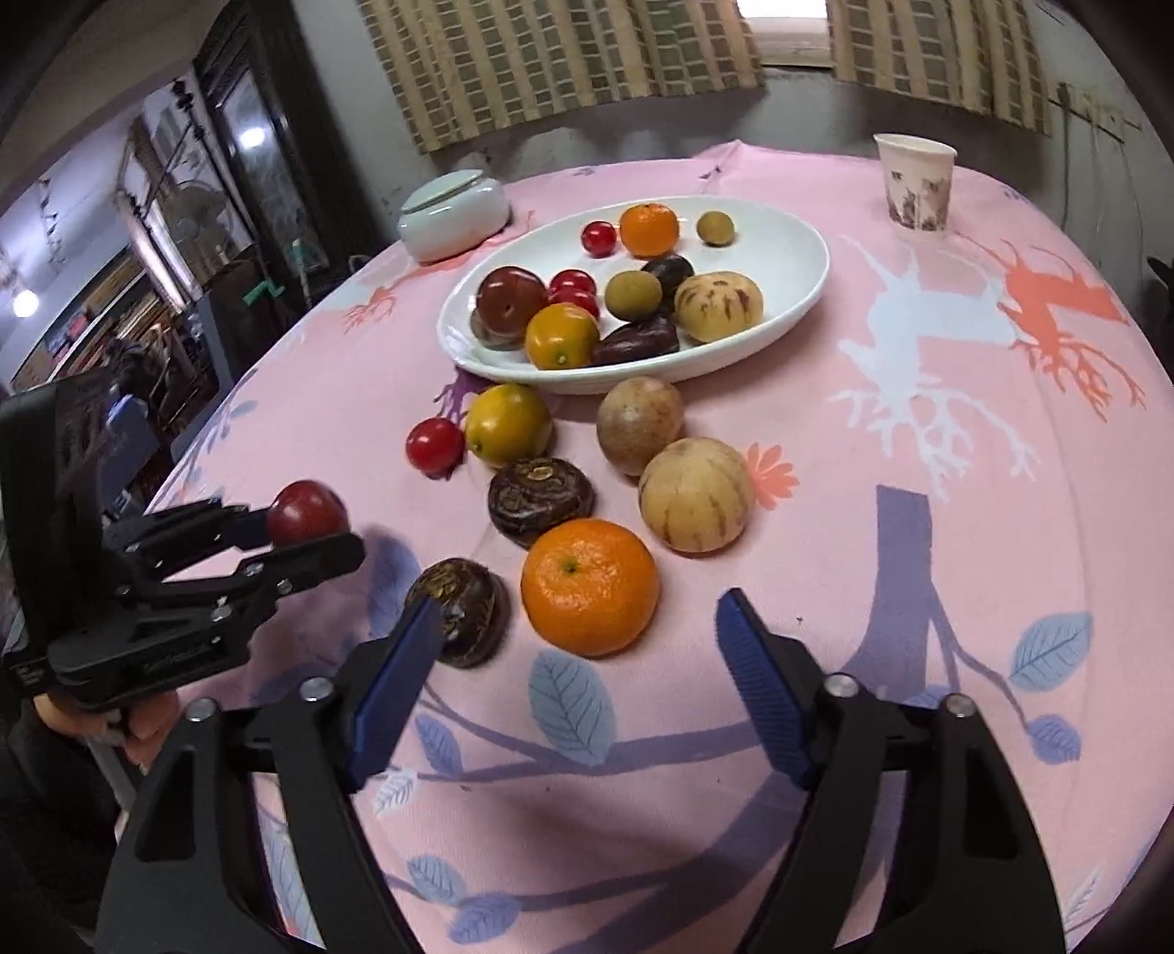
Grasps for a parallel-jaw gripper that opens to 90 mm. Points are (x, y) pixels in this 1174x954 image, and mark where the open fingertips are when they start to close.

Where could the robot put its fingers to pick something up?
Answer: [[522, 625], [684, 589]]

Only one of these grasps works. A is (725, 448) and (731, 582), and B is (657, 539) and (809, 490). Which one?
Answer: A

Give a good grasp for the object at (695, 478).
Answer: [[605, 508], [794, 504]]

